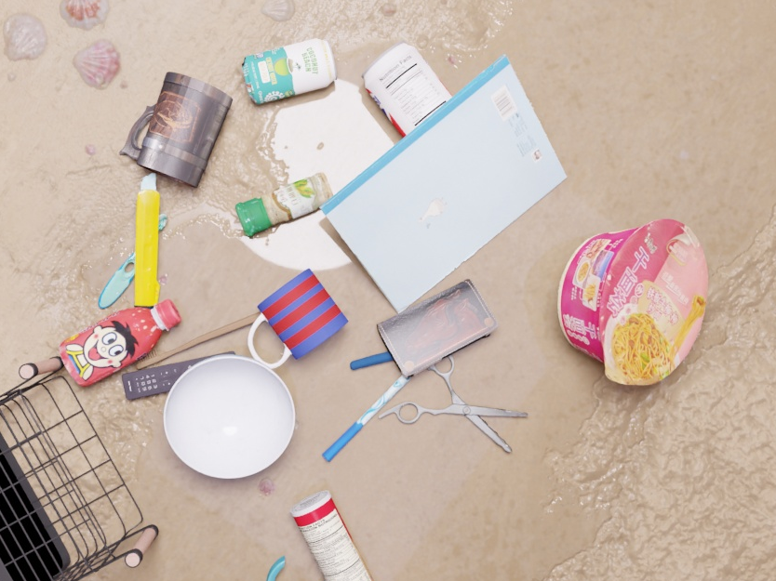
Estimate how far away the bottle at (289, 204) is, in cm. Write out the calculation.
Opposite edges: (239, 222), (330, 187)
Actual size ≈ 11.2 cm
Size in pixels = sqrt((330 - 239)^2 + (222 - 187)^2) = 97 px
Focal length ≈ 850 px
Depth = focal length * actual size / size in pixels = 850 * 11.2 / 97 = 98.1 cm
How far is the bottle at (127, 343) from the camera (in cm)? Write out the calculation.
Opposite edges: (66, 370), (176, 308)
Actual size ≈ 14.5 cm
Size in pixels = sqrt((176 - 66)^2 + (370 - 308)^2) = 126 px
Depth = focal length * actual size / size in pixels = 850 * 14.5 / 126 = 97.8 cm
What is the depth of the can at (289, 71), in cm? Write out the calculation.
Opposite edges: (245, 82), (334, 59)
Actual size ≈ 10.5 cm
Size in pixels = sqrt((334 - 245)^2 + (82 - 59)^2) = 92 px
Depth = focal length * actual size / size in pixels = 850 * 10.5 / 92 = 97.0 cm
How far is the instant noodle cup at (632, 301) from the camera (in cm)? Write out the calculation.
Opposite edges: (648, 223), (647, 385)
Actual size ≈ 17.7 cm
Size in pixels = sqrt((648 - 647)^2 + (385 - 223)^2) = 162 px
Depth = focal length * actual size / size in pixels = 850 * 17.7 / 162 = 92.9 cm
